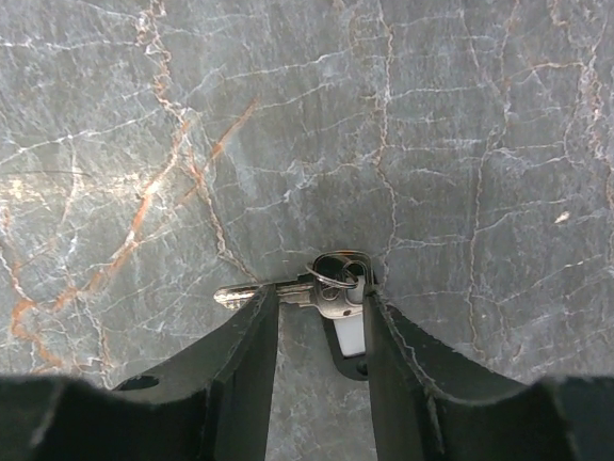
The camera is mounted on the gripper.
Operator: At what distance from the camera does the pale dark-framed tag at pixel <351, 338> appear, in mm? Answer in a sentence.
Robot: Relative to the camera, the pale dark-framed tag at pixel <351, 338> sits at a depth of 162 mm.
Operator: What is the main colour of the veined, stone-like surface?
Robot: Grey
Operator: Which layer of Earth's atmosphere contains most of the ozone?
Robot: The stratosphere
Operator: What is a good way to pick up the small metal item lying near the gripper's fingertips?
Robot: Grip the key by its wide head or the attached tag, and lift gently so it doesn't scrape the surface.
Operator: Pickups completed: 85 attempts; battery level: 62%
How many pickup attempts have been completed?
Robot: 85 pickup attempts have been completed.
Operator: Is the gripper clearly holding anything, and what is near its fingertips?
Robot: It isn't clearly holding anything; its fingers are apart, with a key and its tag near the tips.
Operator: How far is pixel <600, 239> from where the picture was taken, in mm? Answer in a sentence.
Robot: Pixel <600, 239> sits 163 mm from the camera.
